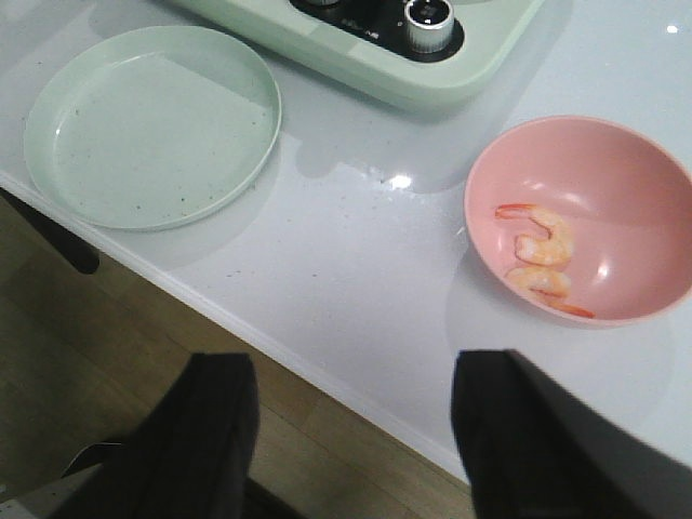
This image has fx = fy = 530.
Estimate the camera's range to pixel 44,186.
The camera sees pixel 44,186 at a depth of 37.0 cm.
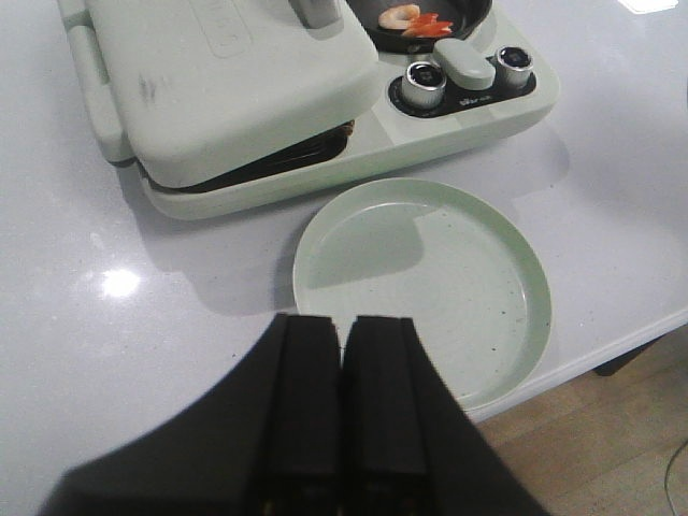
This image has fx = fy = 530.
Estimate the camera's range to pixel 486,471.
The camera sees pixel 486,471 at a depth of 7.0 cm.
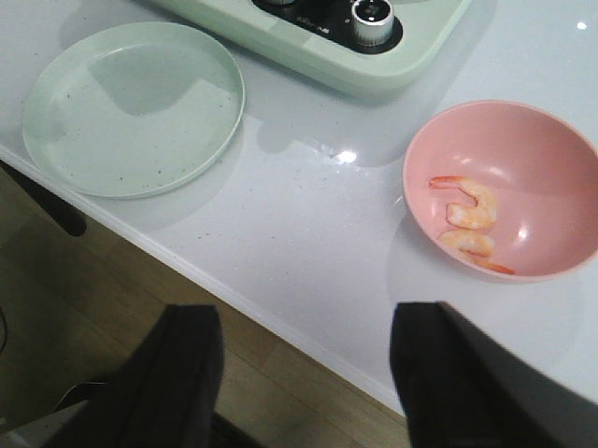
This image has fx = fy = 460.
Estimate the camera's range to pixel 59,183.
The camera sees pixel 59,183 at a depth of 36.9 cm.
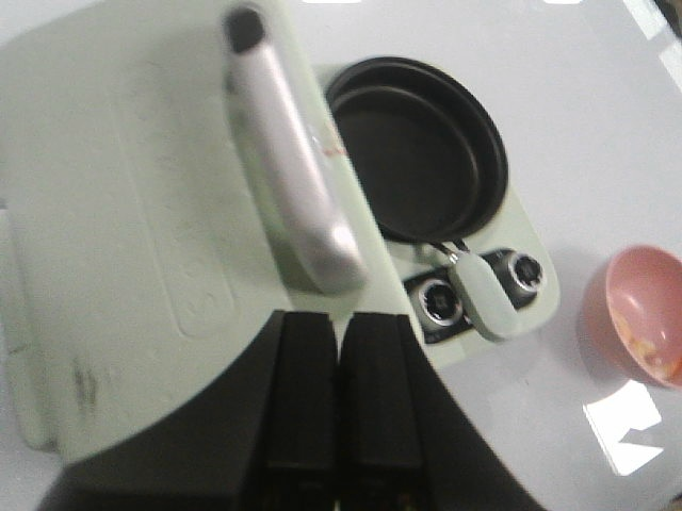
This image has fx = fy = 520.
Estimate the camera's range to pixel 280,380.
The camera sees pixel 280,380 at a depth of 9.0 cm.
